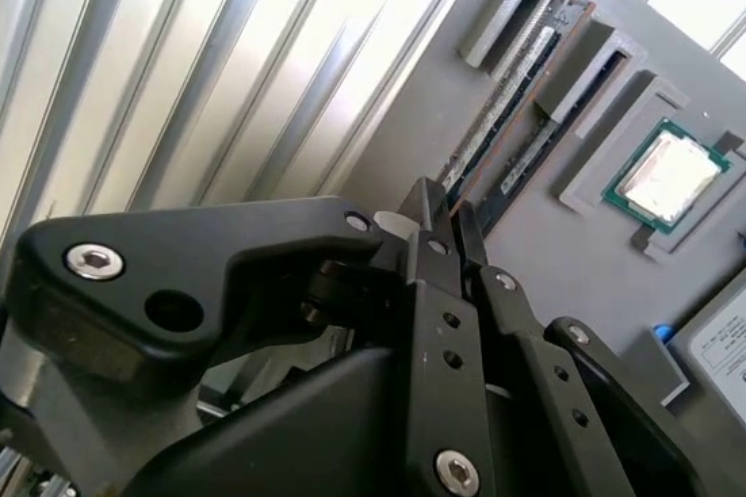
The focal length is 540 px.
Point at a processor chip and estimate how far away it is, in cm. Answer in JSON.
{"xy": [670, 171], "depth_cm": 20.8}
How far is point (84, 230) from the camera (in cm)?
6.9
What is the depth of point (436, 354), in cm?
8.1
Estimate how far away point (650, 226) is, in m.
0.226
